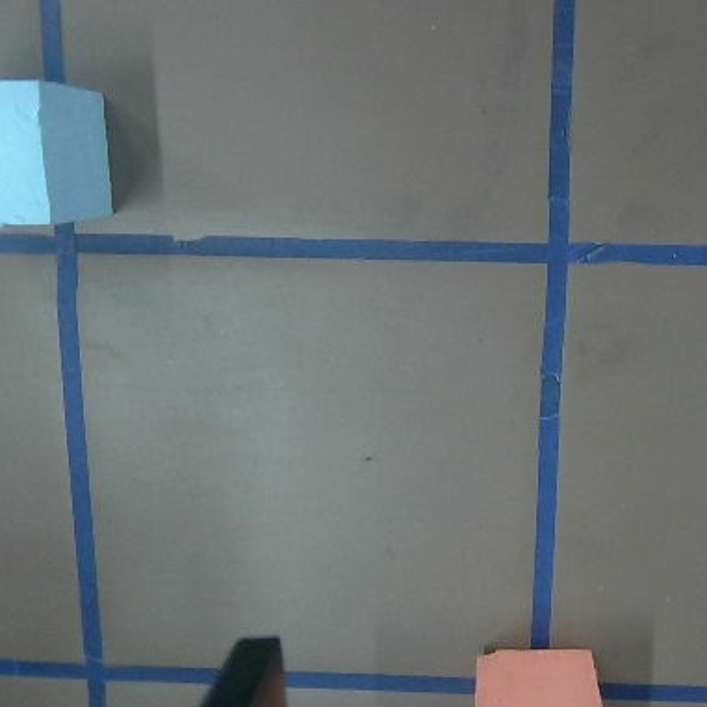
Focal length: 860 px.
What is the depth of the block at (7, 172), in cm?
35.5
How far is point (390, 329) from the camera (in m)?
0.43
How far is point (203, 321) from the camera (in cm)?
43.1
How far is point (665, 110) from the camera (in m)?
0.41
